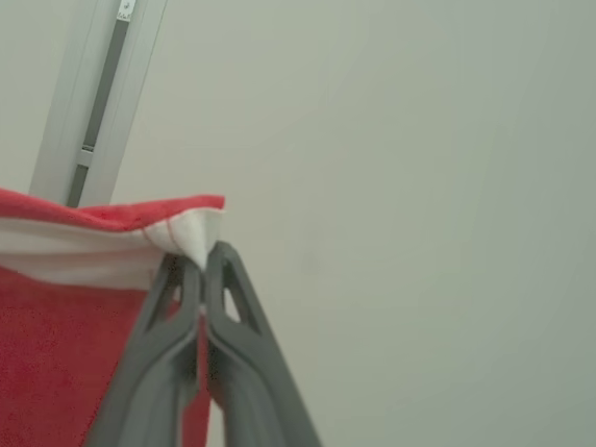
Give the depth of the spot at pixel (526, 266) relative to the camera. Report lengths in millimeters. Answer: 518mm
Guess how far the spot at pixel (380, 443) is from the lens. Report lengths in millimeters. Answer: 498mm
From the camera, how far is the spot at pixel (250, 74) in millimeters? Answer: 505mm
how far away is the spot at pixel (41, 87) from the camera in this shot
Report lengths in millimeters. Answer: 493mm
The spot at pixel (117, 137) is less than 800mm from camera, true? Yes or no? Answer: yes
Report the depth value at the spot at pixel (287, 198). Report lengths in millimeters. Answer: 501mm
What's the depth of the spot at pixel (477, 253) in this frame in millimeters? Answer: 515mm
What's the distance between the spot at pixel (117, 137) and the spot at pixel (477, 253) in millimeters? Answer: 362mm
